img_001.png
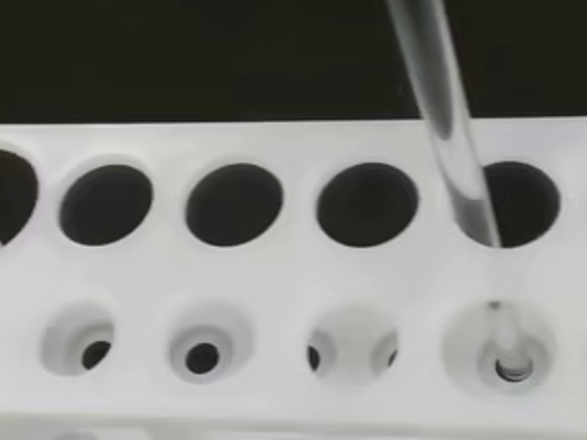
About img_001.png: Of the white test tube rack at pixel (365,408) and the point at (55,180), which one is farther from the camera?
the point at (55,180)
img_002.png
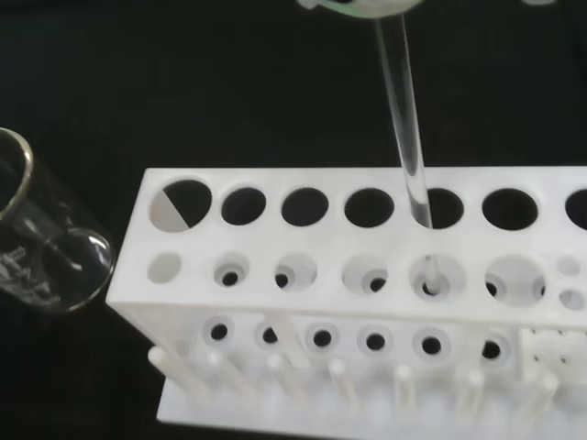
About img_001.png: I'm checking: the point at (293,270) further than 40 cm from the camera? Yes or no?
no
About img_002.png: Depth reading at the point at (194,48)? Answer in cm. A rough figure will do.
45 cm
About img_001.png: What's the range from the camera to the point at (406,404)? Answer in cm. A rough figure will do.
22 cm
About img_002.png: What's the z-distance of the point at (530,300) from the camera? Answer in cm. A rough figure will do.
29 cm
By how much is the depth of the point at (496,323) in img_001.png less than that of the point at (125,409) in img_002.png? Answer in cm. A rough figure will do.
7 cm
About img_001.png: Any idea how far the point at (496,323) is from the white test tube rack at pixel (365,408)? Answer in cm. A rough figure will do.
3 cm
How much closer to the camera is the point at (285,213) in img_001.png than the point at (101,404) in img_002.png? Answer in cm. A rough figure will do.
6 cm
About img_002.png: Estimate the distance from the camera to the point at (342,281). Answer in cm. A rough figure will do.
23 cm
